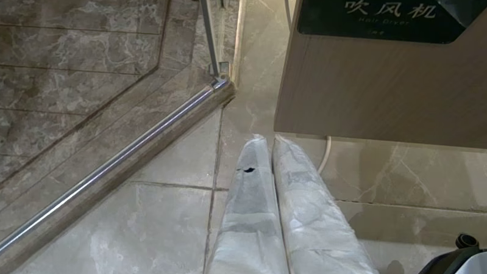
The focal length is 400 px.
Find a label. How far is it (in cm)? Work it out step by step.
Pixel: (387, 10)
Endpoints: (300, 7), (475, 18)
Apparent size = √((475 − 300)² + (18 − 7)²) = 175 px
Actual size ≈ 9.9 cm
Distance from the camera = focal length × actual size / apparent size = 400 × 9.9 / 175 = 22.6 cm
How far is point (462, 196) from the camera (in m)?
0.628
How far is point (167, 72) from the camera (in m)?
0.675
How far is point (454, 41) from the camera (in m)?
0.243
